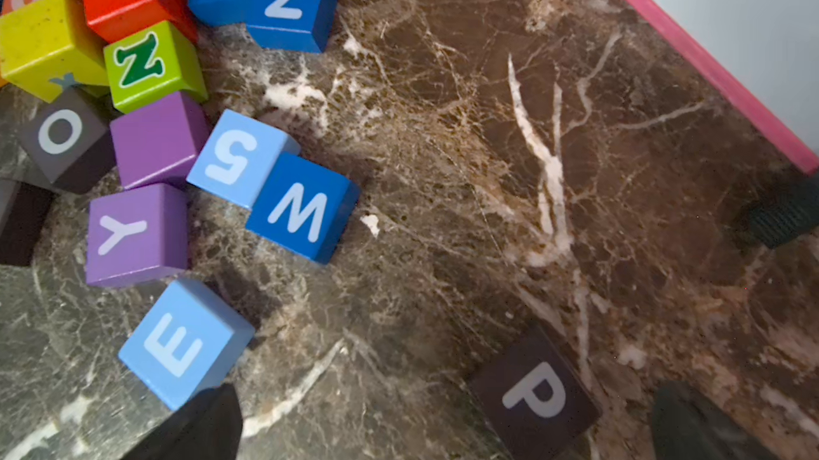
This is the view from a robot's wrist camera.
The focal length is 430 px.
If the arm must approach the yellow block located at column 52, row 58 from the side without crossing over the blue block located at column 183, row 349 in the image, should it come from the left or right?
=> Left.
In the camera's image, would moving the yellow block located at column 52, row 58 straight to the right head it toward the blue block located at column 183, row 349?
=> Yes.
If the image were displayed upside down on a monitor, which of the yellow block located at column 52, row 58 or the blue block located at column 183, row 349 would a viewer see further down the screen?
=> The yellow block.
